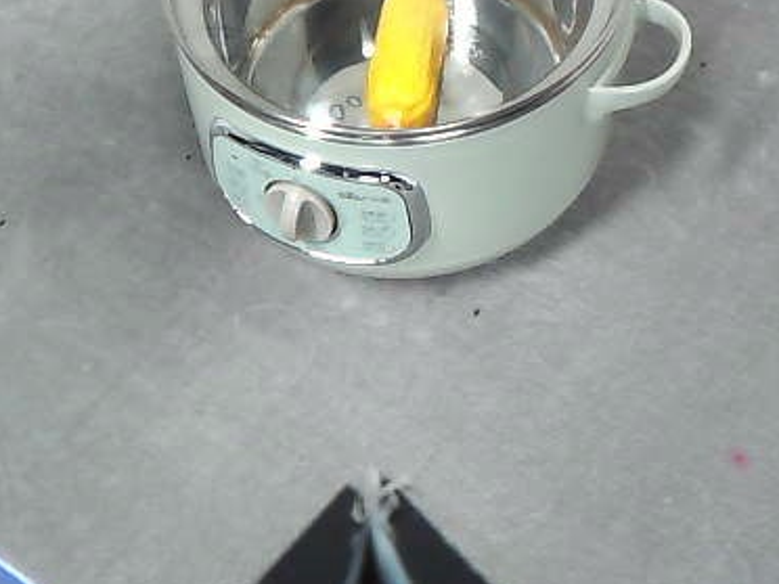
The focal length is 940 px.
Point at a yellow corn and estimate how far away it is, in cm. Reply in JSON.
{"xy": [407, 61], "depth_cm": 50.2}
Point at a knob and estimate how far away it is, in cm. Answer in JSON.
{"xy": [304, 214], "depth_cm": 48.3}
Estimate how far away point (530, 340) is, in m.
0.532
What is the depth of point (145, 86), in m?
0.641
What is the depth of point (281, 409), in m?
0.520
